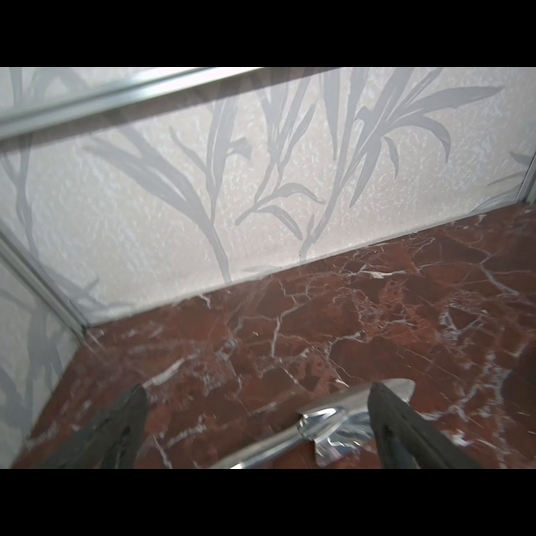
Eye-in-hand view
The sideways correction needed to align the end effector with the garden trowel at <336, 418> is 10 centimetres to the right.
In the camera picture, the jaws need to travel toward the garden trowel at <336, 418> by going down.
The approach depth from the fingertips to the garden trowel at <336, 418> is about 10 centimetres.
